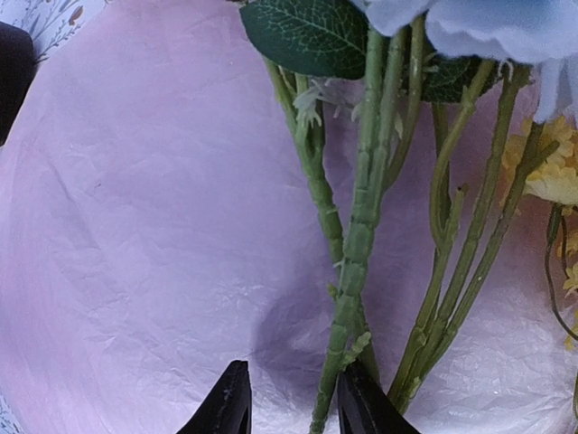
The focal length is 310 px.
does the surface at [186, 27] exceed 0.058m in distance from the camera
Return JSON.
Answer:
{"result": true}
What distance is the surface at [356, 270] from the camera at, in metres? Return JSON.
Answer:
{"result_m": 0.073}
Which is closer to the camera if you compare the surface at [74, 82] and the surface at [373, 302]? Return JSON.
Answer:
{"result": "surface at [373, 302]"}
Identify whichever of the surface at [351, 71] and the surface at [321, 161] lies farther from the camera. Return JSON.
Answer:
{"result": "surface at [321, 161]"}
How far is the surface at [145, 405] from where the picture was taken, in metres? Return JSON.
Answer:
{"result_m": 0.114}
